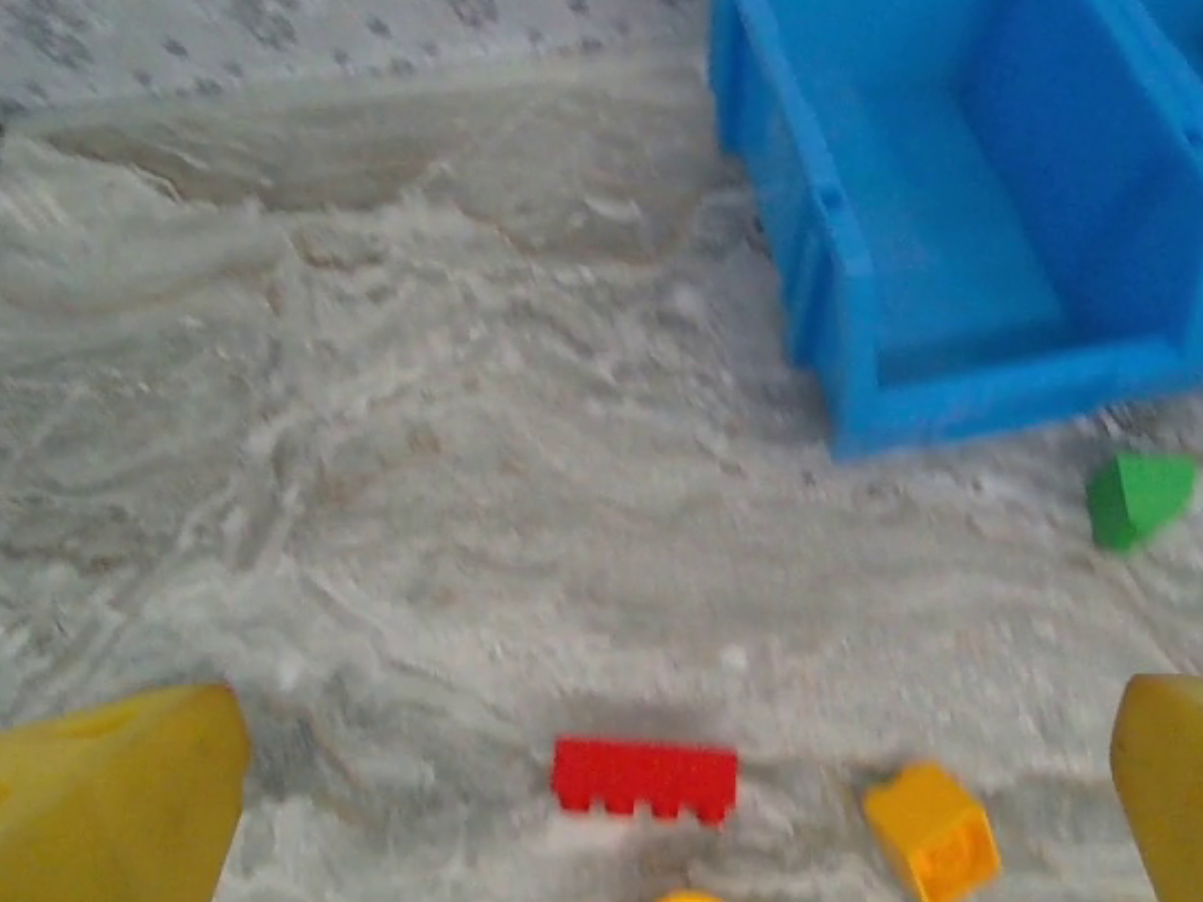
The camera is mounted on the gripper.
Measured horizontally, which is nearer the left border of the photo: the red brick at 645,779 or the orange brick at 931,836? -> the red brick
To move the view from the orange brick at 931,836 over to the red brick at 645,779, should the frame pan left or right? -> left
